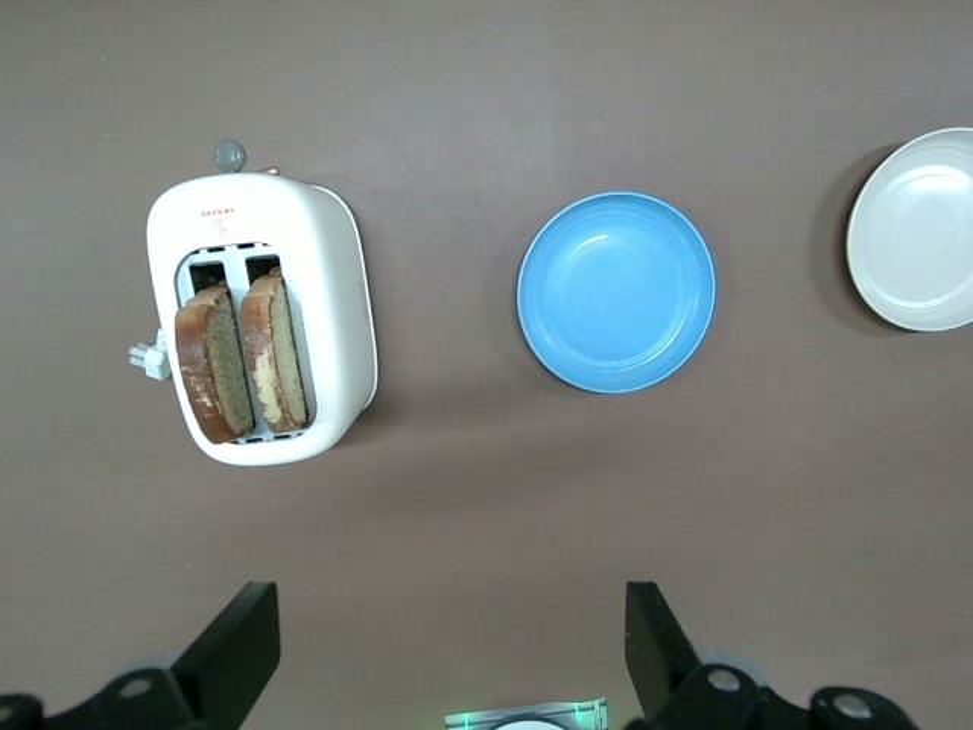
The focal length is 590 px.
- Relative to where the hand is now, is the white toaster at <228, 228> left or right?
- left
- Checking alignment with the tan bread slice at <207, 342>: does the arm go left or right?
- left
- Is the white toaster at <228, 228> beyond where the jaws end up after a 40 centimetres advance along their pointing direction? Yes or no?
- no
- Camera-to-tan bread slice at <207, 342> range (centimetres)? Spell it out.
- thirty-nine centimetres
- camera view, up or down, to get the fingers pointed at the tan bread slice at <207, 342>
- up
